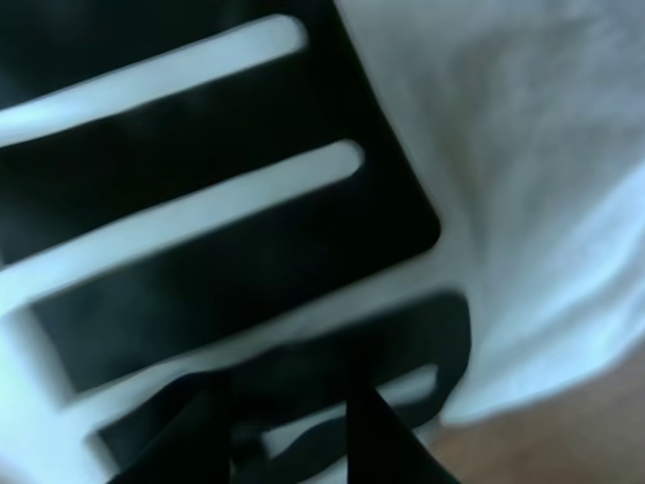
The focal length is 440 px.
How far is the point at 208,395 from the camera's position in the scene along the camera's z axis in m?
0.079

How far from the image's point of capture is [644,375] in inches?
9.70

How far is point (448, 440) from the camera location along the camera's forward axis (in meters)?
0.208

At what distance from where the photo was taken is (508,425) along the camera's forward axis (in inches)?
8.66

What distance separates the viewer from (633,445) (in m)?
0.267

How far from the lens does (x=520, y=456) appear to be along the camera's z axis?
232 millimetres

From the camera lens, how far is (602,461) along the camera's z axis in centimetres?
26.2
